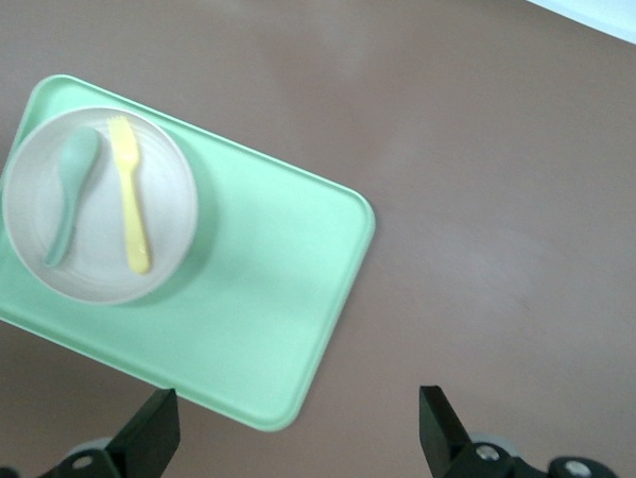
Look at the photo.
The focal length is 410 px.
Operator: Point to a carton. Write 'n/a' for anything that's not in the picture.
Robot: n/a
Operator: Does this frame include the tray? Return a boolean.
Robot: True
